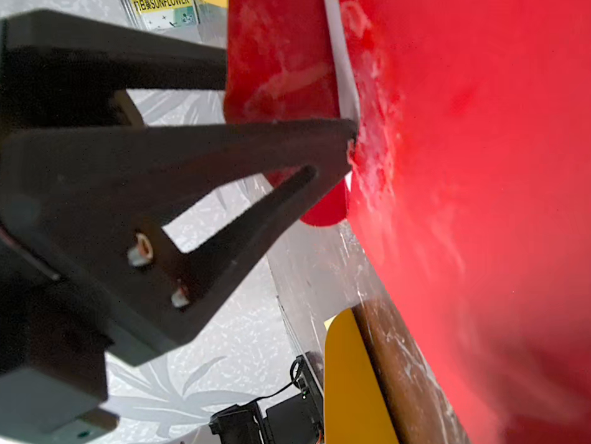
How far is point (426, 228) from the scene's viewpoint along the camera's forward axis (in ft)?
0.30

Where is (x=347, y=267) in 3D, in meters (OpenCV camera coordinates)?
(0.026, 0.020, 0.196)

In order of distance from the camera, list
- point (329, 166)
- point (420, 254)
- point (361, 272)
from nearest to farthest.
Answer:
1. point (420, 254)
2. point (329, 166)
3. point (361, 272)

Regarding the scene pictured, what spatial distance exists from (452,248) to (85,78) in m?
0.11

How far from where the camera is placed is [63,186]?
9.7 centimetres

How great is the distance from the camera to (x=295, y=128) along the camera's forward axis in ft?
0.38

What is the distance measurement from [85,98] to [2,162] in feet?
0.14

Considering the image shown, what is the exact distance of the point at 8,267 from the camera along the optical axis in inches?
3.99

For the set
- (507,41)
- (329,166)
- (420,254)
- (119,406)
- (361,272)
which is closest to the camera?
(507,41)

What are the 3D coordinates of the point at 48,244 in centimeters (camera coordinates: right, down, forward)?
(-4.7, 0.4, 9.8)

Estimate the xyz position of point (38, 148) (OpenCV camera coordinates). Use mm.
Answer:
(-50, -14, 101)

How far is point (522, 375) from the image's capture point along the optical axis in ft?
0.23

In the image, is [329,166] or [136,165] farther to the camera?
[329,166]

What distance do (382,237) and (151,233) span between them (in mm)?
62

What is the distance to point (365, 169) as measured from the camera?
122 mm

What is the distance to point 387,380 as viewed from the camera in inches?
7.26

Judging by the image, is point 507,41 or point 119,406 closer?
point 507,41

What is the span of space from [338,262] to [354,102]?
0.11 metres

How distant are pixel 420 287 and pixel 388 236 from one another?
1.9 cm

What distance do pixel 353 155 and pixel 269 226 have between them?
3.2 cm

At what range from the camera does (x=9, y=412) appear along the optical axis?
112 mm

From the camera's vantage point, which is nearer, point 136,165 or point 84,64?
point 136,165

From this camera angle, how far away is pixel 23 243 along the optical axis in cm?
9.9
